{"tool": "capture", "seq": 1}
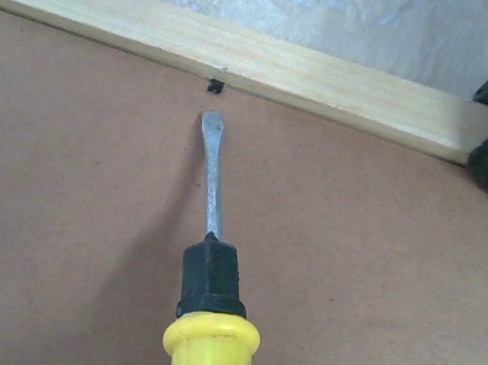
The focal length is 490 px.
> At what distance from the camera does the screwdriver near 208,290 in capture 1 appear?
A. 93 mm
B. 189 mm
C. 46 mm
A
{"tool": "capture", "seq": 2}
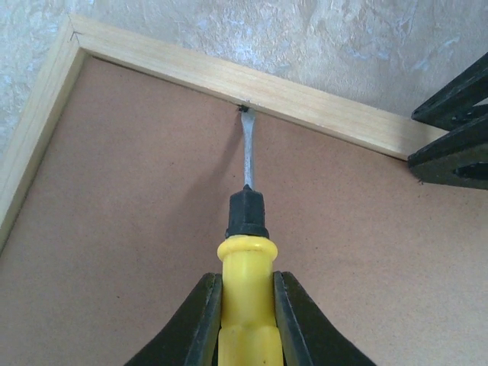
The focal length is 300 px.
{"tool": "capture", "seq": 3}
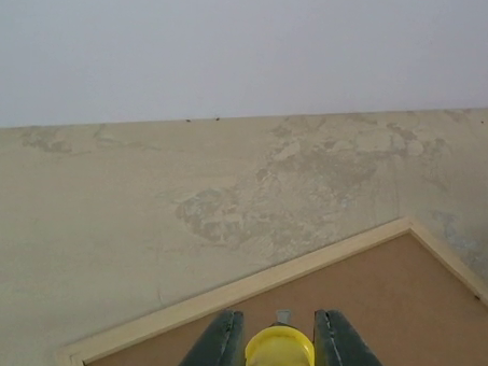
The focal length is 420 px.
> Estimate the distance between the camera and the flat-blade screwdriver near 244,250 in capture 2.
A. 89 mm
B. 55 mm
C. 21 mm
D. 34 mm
A
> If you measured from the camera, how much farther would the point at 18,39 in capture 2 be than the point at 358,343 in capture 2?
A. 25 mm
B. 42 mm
B
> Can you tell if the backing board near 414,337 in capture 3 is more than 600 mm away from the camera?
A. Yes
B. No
B
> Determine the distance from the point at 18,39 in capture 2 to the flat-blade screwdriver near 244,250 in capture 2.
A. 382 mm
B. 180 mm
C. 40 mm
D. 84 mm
B
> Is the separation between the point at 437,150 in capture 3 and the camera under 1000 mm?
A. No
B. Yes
B
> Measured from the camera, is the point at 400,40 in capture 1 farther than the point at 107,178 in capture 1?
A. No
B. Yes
B
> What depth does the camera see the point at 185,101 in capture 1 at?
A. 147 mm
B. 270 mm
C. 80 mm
A
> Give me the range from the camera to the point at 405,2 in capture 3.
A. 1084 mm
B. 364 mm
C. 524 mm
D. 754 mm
C
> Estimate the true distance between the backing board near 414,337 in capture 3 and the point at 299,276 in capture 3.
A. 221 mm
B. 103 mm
B
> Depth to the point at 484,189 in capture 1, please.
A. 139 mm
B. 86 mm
A
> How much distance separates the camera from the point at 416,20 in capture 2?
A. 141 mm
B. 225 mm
A
